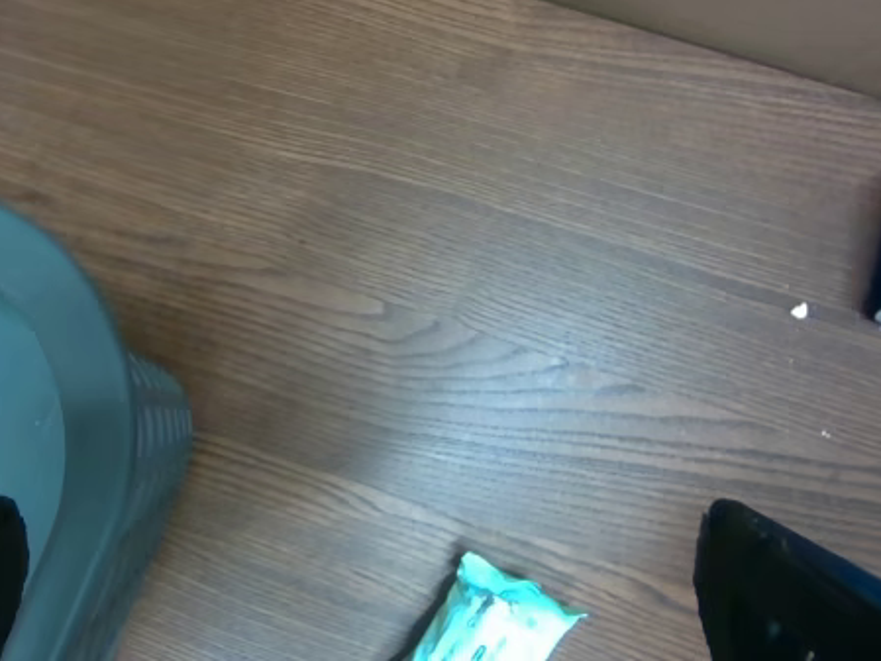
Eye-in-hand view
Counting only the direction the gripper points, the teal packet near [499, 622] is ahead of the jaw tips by 7.6in.
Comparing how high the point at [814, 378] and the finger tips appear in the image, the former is higher.
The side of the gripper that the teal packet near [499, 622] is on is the right.
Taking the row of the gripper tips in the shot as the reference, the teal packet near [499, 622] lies below it.
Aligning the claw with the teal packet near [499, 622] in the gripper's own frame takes 3.6in to the right and 10.6in down.
